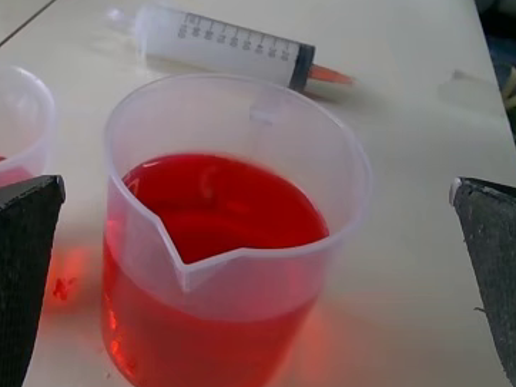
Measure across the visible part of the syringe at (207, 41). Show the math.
Actual size ≈ 15.4 cm
Opposite edges: (131, 25), (329, 68)
Size in the image = √((329 − 131)² + (68 − 25)²) = 203 px
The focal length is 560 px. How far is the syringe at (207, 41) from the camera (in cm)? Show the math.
Distance from the camera = focal length × actual size ÷ size in the image = 560 × 15.4 ÷ 203 = 42.5 cm
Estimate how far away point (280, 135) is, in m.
0.236
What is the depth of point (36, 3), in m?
0.459
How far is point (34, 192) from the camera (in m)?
0.091
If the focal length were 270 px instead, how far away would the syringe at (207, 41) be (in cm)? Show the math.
Distance from the camera = focal length × actual size ÷ size in the image = 270 × 15.4 ÷ 203 = 20.5 cm
